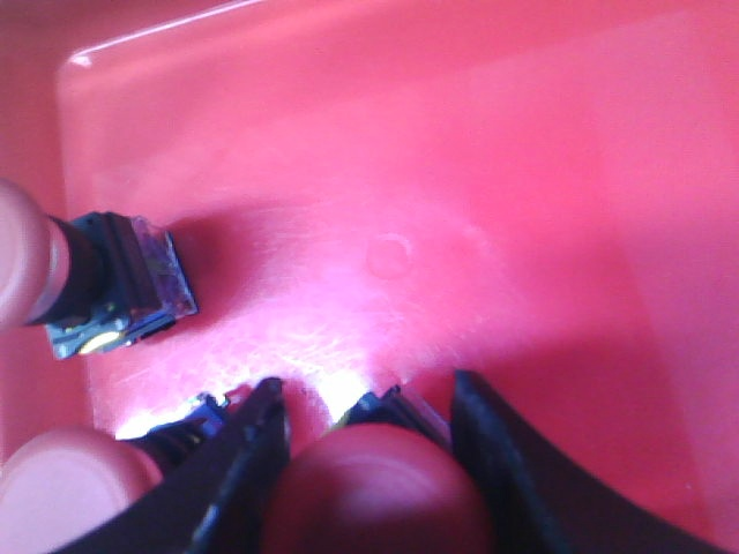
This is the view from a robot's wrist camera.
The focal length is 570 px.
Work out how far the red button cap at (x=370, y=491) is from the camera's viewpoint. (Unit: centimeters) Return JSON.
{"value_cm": 8.5}
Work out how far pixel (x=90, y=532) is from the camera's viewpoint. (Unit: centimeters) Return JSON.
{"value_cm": 6.6}
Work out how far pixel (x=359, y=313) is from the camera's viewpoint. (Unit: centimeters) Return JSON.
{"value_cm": 18.6}
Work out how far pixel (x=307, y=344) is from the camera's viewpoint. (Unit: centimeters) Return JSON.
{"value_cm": 18.8}
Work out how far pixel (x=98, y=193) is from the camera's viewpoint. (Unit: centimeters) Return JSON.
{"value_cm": 20.9}
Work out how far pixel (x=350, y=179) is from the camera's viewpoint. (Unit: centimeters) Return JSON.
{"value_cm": 19.4}
